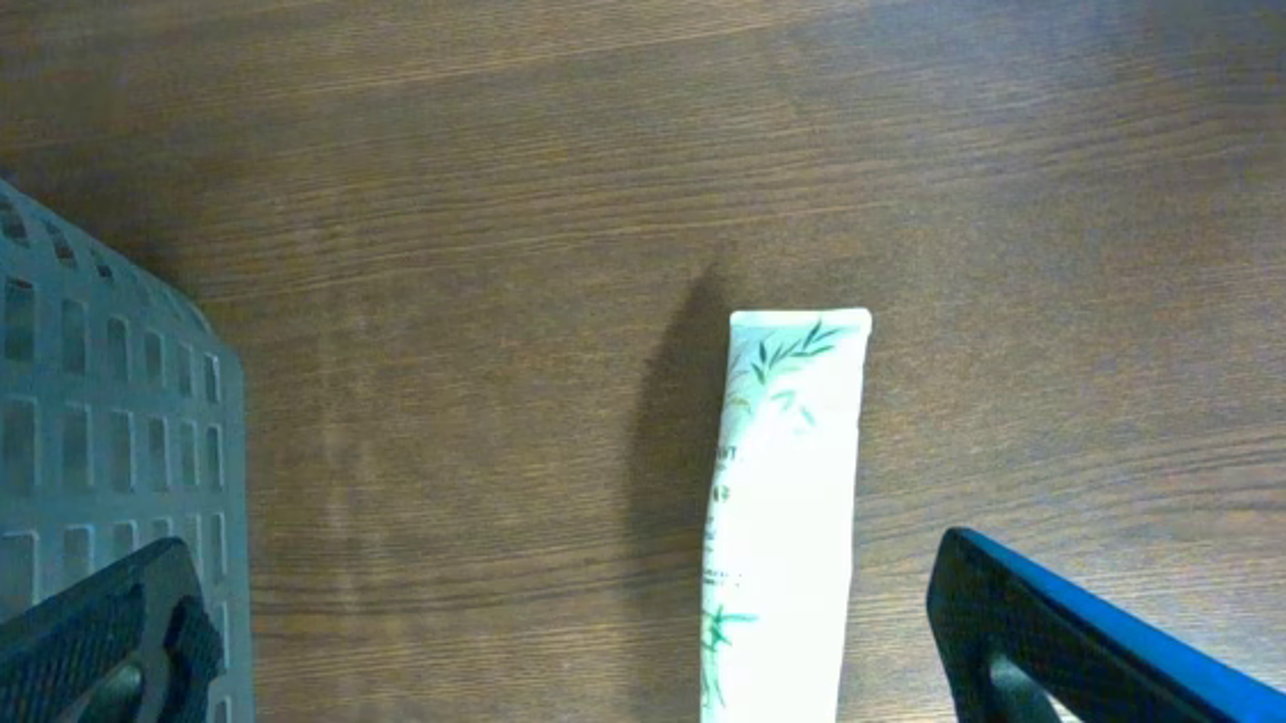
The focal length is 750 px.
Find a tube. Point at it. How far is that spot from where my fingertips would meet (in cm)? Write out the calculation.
Where the fingertips would meet: pixel (563, 576), depth ≈ 9.5 cm
Tube: pixel (779, 518), depth ≈ 29.7 cm
Forward = object depth - fingertip depth = 29.7 - 9.5 = 20.2 cm
Right of the fingertips ≈ 8.4 cm
Down from the fingertips ≈ 4.8 cm
Straight-line distance = √(forward² + right² + down²) = √(20.2² + 8.4² + 4.8²) = 22.4 cm
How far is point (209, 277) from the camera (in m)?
0.395
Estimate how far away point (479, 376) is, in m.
0.367
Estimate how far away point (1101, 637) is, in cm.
6.8
